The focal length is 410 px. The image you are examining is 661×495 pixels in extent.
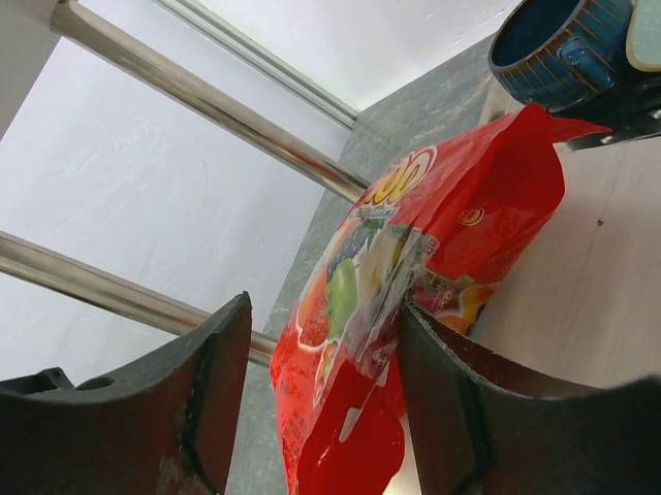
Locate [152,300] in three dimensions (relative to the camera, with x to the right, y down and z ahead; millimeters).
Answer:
(-130, 39, 296)

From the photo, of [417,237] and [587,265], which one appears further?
[587,265]

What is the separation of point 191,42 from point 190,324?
0.57m

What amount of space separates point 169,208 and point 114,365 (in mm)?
268

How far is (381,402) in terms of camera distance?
0.14 m

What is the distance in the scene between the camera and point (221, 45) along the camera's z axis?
2.276 ft

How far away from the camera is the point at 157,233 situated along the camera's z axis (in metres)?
0.66

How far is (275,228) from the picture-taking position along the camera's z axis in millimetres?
742

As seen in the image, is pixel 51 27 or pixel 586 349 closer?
pixel 586 349

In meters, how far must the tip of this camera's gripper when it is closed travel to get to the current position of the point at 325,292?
0.03

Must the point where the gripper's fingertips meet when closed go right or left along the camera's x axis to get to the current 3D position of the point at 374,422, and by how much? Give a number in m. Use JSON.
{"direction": "right", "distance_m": 0.018}

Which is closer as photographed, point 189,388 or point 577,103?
point 189,388

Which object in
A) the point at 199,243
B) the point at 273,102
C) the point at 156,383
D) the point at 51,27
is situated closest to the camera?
the point at 156,383

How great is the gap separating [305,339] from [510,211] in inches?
3.97

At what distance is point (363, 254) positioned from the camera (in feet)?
0.54

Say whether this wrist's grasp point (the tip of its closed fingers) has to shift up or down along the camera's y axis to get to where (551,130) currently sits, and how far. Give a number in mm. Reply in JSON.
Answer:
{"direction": "up", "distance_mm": 63}

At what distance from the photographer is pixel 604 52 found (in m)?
0.25

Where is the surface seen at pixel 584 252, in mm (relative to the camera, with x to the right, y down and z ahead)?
(110, 2, 172)

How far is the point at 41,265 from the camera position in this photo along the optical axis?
26.6 cm

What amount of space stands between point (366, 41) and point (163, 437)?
0.62 meters

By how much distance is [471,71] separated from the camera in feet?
1.50

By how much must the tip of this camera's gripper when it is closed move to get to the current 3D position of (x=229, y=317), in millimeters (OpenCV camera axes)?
(-27, -1, -31)

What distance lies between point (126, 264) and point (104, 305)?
15.75 inches

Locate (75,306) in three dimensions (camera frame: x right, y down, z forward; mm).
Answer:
(-390, 90, 617)

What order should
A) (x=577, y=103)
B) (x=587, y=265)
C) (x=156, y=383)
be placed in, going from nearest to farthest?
(x=156, y=383)
(x=587, y=265)
(x=577, y=103)

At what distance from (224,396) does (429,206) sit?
0.301 ft

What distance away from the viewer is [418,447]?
111mm
